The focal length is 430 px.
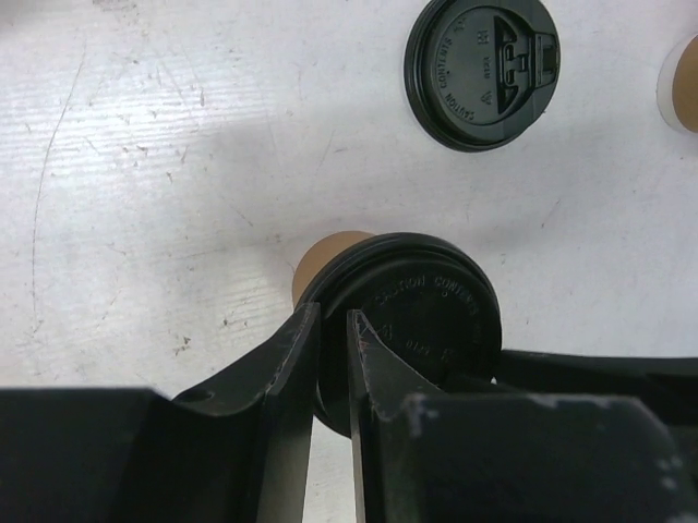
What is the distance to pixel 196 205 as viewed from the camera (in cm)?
22.4

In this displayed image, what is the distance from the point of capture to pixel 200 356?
0.807 ft

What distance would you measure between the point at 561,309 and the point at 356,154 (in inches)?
7.48

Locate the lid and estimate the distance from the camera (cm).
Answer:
(425,311), 16.2 cm

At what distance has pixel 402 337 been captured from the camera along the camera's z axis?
161mm

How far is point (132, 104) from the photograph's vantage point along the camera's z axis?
20.4cm

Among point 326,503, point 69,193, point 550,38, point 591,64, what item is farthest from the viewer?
point 326,503

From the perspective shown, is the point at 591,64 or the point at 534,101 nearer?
the point at 534,101

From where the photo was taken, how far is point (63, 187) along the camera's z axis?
206 mm

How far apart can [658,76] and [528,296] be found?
0.167m

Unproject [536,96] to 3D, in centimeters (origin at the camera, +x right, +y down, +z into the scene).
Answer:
(10.6, -9.5, 23.8)

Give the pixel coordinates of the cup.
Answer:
(327, 253)

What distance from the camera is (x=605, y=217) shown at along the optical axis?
29.7cm

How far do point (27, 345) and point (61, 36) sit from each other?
15.2 centimetres

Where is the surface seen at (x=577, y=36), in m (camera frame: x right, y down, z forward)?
(0.139, -0.139, 0.256)

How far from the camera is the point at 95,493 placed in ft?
0.095

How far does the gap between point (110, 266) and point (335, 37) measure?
6.54 inches

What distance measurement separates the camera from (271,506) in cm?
7.2

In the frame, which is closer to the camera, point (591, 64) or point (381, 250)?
point (381, 250)
